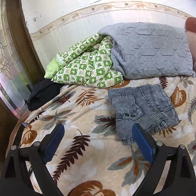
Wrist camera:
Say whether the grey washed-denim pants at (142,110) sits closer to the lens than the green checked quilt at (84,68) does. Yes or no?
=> yes
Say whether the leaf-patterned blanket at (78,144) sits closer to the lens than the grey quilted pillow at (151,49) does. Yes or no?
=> yes
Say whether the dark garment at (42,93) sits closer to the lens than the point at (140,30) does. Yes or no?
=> no
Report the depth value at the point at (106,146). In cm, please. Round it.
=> About 26 centimeters from the camera.
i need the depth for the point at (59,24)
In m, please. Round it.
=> Close to 0.63 meters.
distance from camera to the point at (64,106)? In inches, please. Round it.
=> Estimated at 17 inches.
